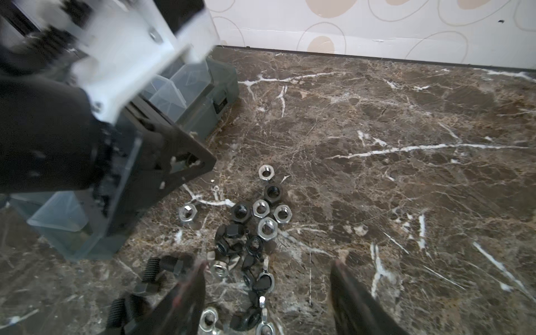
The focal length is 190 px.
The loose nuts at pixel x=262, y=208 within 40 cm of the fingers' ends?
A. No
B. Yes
B.

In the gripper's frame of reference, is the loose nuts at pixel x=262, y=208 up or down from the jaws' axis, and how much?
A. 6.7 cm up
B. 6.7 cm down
B.

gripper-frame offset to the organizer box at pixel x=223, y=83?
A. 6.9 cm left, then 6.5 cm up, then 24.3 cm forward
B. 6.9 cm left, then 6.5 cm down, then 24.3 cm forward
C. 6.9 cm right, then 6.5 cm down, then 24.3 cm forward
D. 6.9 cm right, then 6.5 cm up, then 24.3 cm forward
A.

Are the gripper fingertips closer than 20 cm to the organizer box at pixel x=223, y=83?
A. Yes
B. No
B.

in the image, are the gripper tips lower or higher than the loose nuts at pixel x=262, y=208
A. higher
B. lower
B.

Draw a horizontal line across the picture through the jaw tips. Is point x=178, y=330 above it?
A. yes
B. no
B.

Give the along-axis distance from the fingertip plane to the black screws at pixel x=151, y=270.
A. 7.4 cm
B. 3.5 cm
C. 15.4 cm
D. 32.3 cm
A.

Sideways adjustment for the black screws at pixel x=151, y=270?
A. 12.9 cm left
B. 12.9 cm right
A.

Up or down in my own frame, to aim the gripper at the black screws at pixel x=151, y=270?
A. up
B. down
B.

